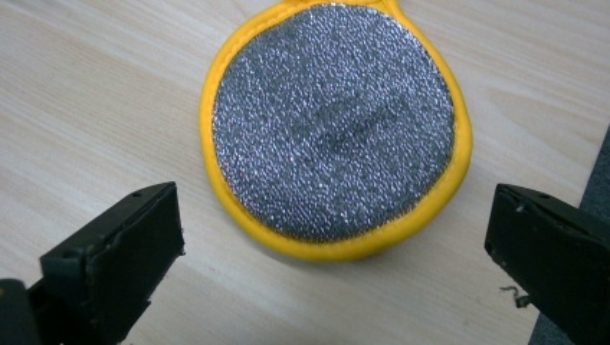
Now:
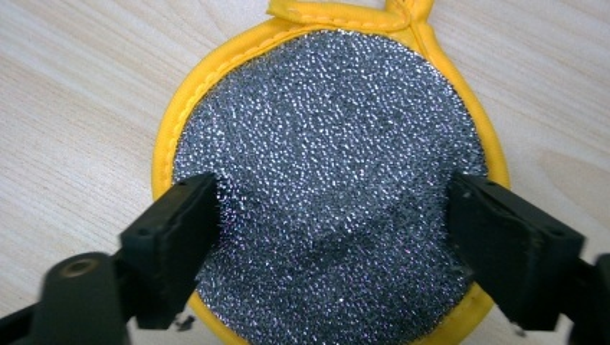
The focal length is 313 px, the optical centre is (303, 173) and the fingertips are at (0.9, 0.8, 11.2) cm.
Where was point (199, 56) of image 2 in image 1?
[230, 36]
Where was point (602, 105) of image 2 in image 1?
[531, 56]
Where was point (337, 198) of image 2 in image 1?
[336, 107]
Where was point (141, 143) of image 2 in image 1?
[188, 100]
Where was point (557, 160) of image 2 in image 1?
[504, 96]
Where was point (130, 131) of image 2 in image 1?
[180, 93]
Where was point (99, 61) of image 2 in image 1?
[158, 44]
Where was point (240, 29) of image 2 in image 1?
[259, 11]
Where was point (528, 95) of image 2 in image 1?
[477, 52]
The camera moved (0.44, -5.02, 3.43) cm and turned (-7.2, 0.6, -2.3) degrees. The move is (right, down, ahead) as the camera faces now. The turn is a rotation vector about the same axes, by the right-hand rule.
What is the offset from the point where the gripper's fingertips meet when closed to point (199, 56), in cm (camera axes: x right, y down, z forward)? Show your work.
In image 1: (230, 36)
Lens distortion: small
Corrected for the turn = (230, 36) rotated by (7.2, -0.6, 2.3) degrees = (228, -17)
Parallax in y = -17 - 56 = -73 px
Pixels from centre = -17 - 173 = -190 px
Depth = (focal length · move down - pixels from centre · move ahead) / parallax = (313 · (-5.02) - (-190) · 3.43) / (-73) = (-1571.26 - (-651.7)) / (-73) = -919.56 / (-73) = 12.6 cm
Right of the camera = (x - centre x) · depth / focal length = (199 - 303) · 12.6 / 313 = -4.2 cm
Down from the camera = (y - centre y) · depth / focal length = (56 - 173) · 12.6 / 313 = -4.7 cm
Offset = (right, down, depth) - fingertips = (-4.2, -4.7, 12.6) - (0.9, 0.8, 11.2) = (-5.1, -5.5, 1.4) cm
Would closing now pinch that exact spot? no
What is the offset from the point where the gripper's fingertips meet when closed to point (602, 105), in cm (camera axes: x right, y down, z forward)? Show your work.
In image 1: (531, 56)
Lens distortion: small
Corrected for the turn = (531, 56) rotated by (7.2, -0.6, 2.3) degrees = (544, 20)
Parallax in y = 20 - 105 = -85 px
Pixels from centre = 20 - 173 = -153 px
Depth = (focal length · move down - pixels from centre · move ahead) / parallax = (313 · (-5.02) - (-153) · 3.43) / (-85) = (-1571.26 - (-524.79)) / (-85) = -1046.47 / (-85) = 12.3 cm
Right of the camera = (x - centre x) · depth / focal length = (602 - 303) · 12.3 / 313 = 11.7 cm
Down from the camera = (y - centre y) · depth / focal length = (105 - 173) · 12.3 / 313 = -2.7 cm
Offset = (right, down, depth) - fingertips = (11.7, -2.7, 12.3) - (0.9, 0.8, 11.2) = (10.8, -3.5, 1.1) cm
Would closing now pinch that exact spot? no
